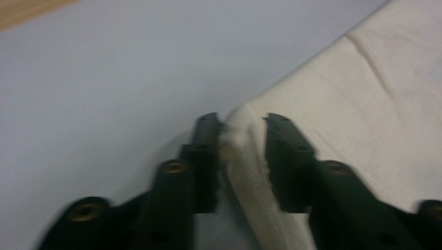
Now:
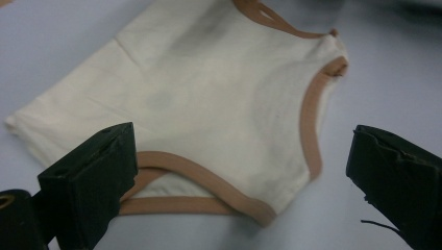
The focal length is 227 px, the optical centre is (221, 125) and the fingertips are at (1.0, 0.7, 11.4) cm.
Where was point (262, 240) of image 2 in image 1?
out of view
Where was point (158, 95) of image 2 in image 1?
[428, 166]
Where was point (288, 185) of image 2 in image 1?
out of view
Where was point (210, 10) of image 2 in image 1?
out of view
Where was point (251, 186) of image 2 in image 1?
out of view
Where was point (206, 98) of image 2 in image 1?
out of view
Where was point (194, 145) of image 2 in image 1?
out of view
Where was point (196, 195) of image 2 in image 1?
out of view
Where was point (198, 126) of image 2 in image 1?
out of view
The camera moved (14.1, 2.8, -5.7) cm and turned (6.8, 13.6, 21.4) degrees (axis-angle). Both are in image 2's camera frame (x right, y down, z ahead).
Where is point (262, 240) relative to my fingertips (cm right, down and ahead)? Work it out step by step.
Match in image 1: out of view, so can't triangulate
Depth ≈ 14.1 cm
Right of the camera = (x − centre x) × depth ÷ focal length = (262 − 221) × 14.1 ÷ 227 = 2.5 cm
Down from the camera = (y − centre y) × depth ÷ focal length = (240 − 125) × 14.1 ÷ 227 = 7.1 cm
From the fingertips = (right, down, depth) − fingertips = (2.5, 7.1, 14.1) − (1.0, 0.7, 11.4) = (1.5, 6.4, 2.7) cm
Would closing now pinch that exact spot? no
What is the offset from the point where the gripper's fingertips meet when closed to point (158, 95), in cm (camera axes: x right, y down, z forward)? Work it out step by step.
Match in image 1: (428, 166)
Lens distortion: small
With the camera's turn undone = (428, 166) rotated by (-6.8, -13.6, -21.4) degrees = (353, 127)
Parallax in x = 353 − 158 = 195 px
Pixels from centre = 353 − 221 = 132 px
Depth = (focal length × move right − pixels from centre × move ahead) ÷ parallax = (227 × 14.1 − 132 × (-5.7)) ÷ 195 = (3200.7 − (-752.4)) ÷ 195 = 3953.1 ÷ 195 = 20.3 cm
Right of the camera = (x − centre x) × depth ÷ focal length = (158 − 221) × 20.3 ÷ 227 = -5.6 cm
Down from the camera = (y − centre y) × depth ÷ focal length = (95 − 125) × 20.3 ÷ 227 = -2.7 cm
From the fingertips = (right, down, depth) − fingertips = (-5.6, -2.7, 20.3) − (1.0, 0.7, 11.4) = (-6.6, -3.4, 8.9) cm
Would closing now pinch that exact spot? no
